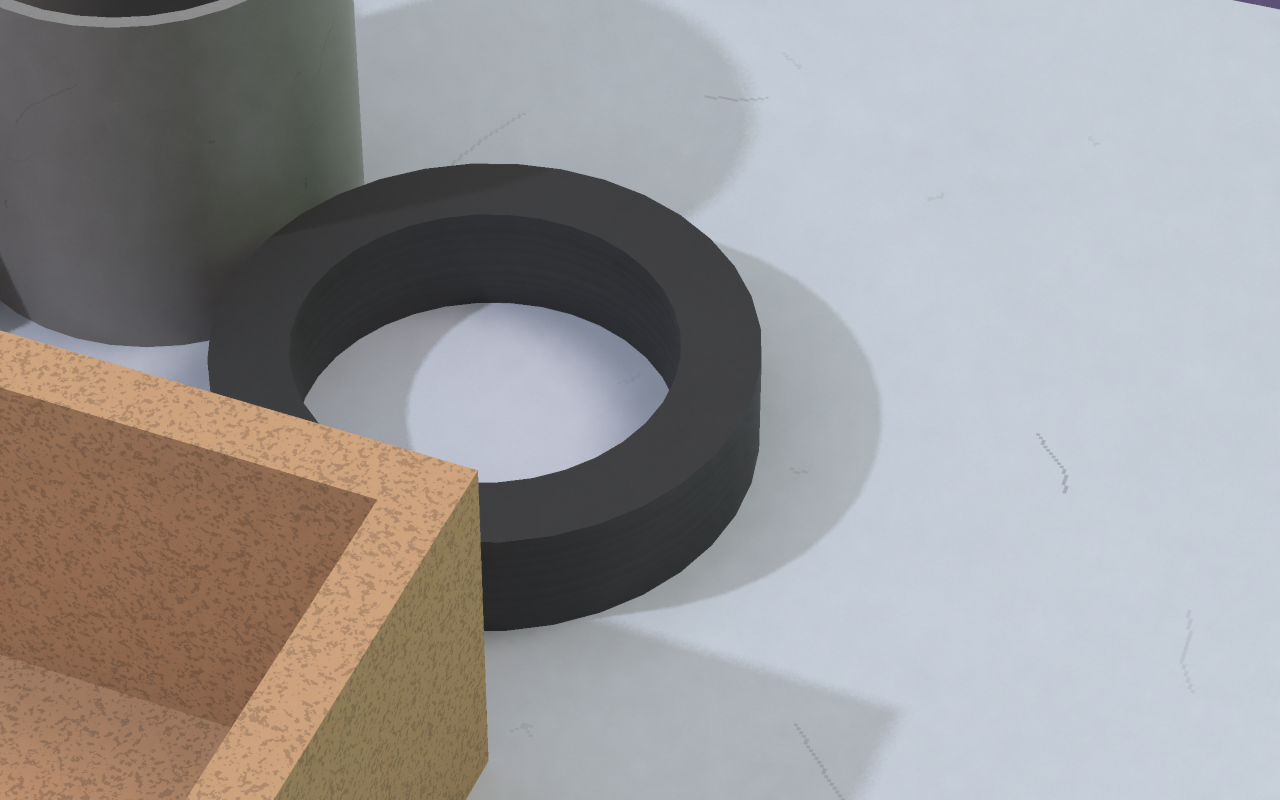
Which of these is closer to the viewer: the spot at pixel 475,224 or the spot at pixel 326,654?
spot at pixel 326,654

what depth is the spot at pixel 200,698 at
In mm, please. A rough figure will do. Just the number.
778

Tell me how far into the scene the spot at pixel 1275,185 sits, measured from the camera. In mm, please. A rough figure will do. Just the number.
894

